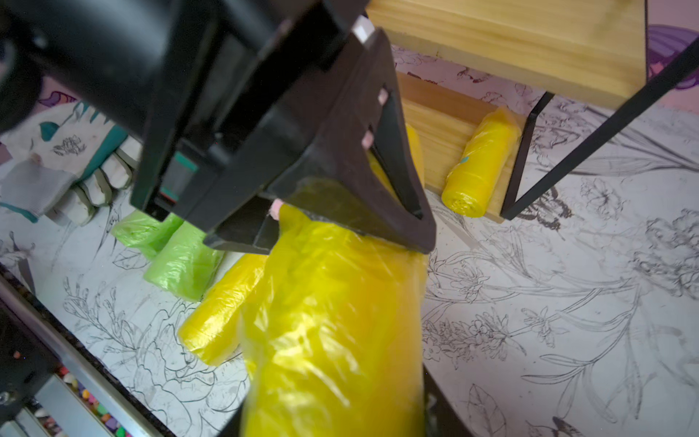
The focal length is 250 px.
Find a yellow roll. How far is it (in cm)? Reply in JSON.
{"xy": [472, 179], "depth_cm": 29.2}
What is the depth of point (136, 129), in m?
0.07
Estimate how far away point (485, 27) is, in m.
0.21
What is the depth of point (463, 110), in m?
0.41
